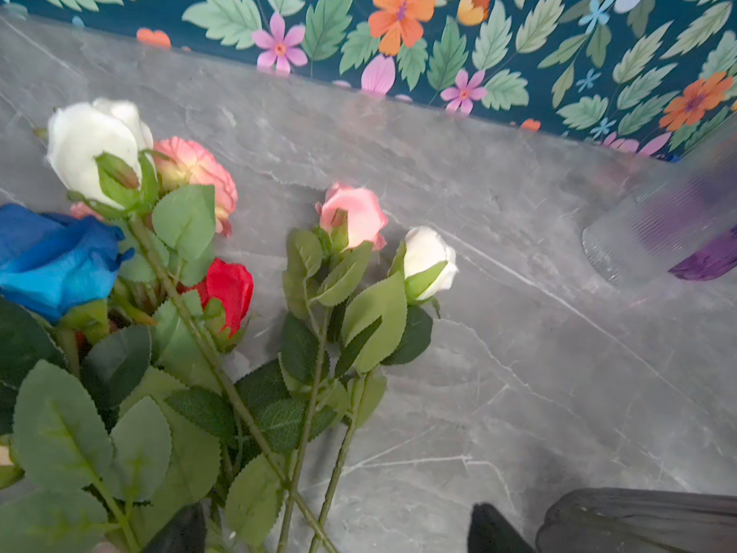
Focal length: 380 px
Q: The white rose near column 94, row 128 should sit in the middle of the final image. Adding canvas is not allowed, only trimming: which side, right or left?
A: right
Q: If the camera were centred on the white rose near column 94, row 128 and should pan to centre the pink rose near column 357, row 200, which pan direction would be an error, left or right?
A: left
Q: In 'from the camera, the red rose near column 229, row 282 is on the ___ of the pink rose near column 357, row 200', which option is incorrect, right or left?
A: right
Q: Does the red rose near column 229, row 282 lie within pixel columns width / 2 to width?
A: no
